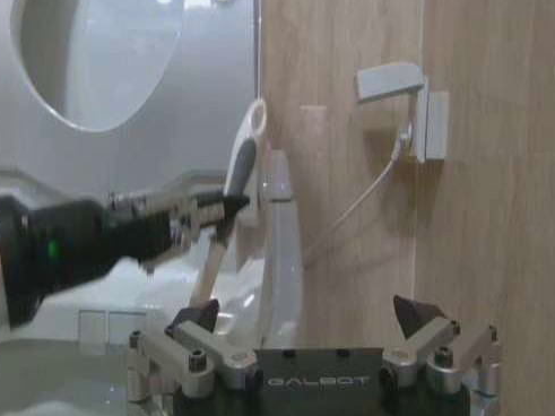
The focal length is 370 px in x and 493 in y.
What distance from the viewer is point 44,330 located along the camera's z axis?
1.429 feet

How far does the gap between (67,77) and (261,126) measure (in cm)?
28.5

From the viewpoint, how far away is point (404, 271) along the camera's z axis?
0.746 metres

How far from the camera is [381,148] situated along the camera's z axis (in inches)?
29.70

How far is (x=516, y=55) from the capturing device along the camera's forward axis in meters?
0.384

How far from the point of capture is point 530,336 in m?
0.362

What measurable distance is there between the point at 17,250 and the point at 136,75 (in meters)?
0.276

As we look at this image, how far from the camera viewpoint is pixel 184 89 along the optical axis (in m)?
0.409

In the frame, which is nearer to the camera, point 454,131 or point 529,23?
point 529,23

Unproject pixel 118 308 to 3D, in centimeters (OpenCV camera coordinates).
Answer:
(-18.4, 8.7, 43.1)

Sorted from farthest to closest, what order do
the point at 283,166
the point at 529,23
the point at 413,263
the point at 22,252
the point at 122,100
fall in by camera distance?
the point at 413,263
the point at 283,166
the point at 122,100
the point at 529,23
the point at 22,252

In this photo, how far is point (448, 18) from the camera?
55.5 centimetres

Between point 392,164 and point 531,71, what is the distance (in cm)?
37.9

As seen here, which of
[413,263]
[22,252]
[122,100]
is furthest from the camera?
[413,263]

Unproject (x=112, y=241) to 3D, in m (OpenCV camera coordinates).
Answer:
(-0.122, 0.019, 0.275)

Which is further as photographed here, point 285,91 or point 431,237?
point 285,91

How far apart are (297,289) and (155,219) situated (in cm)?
30.0

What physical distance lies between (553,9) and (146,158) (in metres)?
0.437

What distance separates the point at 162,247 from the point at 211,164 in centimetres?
15.4

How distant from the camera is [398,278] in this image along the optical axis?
29.68 inches

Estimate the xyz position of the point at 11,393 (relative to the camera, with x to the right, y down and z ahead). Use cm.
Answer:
(-31.1, 16.3, 44.0)

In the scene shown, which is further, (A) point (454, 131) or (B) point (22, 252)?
(A) point (454, 131)

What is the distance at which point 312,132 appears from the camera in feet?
2.512
